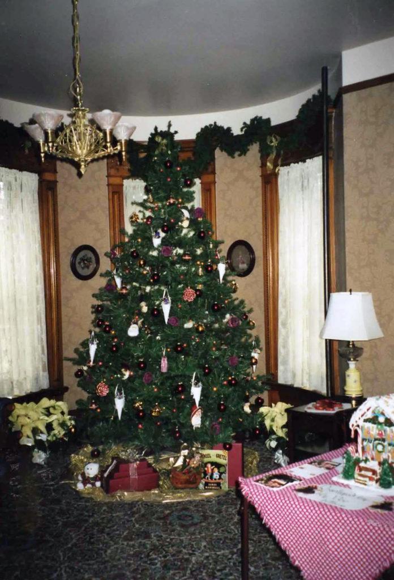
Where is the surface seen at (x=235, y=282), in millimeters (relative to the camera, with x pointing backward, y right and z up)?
(-4738, 357, 71)

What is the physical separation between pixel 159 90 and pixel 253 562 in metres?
4.67

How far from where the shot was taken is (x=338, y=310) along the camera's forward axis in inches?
146

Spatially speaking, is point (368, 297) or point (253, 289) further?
point (253, 289)

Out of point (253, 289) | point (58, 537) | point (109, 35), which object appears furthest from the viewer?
point (253, 289)

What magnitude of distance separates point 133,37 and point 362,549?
13.5 ft

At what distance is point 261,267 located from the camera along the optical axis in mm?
6492

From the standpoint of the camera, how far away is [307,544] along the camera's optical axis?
7.55 feet

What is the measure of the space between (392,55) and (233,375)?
314 cm

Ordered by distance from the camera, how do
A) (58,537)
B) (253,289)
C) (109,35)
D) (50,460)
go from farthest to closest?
(253,289), (50,460), (109,35), (58,537)

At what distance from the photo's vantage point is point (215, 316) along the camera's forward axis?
15.2 feet

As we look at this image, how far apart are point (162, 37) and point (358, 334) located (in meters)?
2.97

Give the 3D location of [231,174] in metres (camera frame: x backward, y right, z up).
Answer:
(-6.55, 0.45, 1.50)

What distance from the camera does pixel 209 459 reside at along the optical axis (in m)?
4.32

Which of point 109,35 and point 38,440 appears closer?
point 109,35

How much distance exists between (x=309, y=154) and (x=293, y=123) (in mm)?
443

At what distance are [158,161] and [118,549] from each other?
10.6 ft

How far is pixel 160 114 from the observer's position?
21.1ft

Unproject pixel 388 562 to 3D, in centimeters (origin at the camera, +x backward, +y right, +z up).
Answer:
(-207, 78, -111)

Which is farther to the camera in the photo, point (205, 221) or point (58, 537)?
point (205, 221)

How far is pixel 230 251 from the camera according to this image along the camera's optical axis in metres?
6.57

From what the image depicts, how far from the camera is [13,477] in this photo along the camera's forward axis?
4.68m

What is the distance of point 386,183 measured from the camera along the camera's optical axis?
4477 mm
